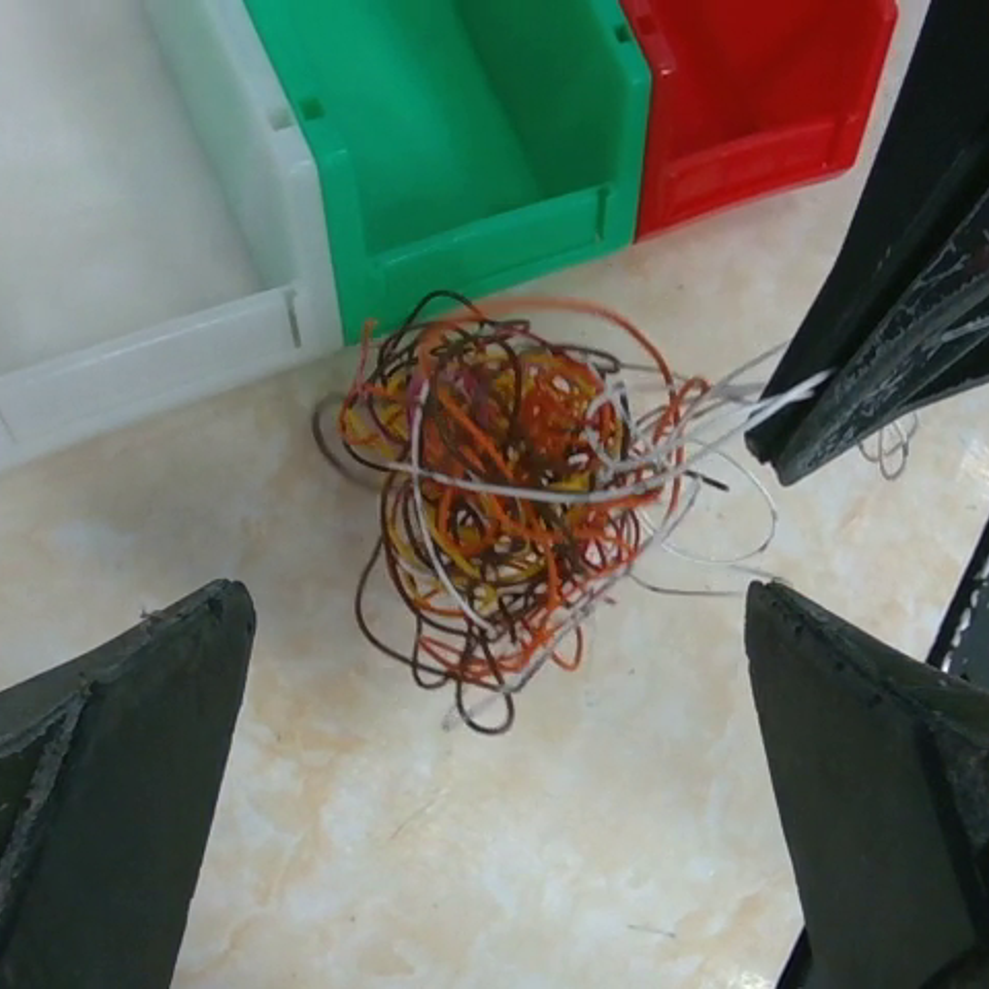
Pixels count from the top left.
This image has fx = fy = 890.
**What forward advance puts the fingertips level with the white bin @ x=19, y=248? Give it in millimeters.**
173 mm

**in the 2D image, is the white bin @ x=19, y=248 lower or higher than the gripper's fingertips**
higher

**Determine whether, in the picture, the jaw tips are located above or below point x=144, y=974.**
above

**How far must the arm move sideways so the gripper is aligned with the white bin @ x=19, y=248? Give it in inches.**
left: 6.3 in

